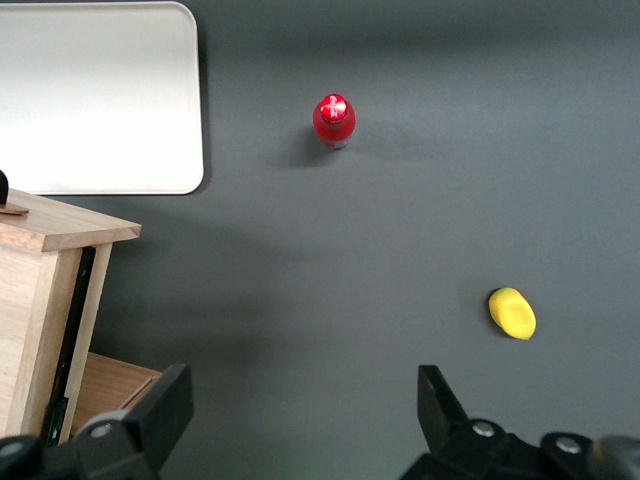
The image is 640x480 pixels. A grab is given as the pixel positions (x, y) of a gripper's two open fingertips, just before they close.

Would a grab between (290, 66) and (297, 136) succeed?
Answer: No

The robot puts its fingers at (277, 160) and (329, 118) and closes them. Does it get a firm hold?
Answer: No

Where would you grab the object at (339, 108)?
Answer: [[329, 81], [336, 150]]

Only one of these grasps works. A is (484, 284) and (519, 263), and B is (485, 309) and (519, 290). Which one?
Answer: B

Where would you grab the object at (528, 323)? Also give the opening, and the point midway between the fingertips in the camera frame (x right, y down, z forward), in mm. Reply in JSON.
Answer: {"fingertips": [[487, 321], [531, 302]], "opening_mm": 69, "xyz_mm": [273, 106, 568]}

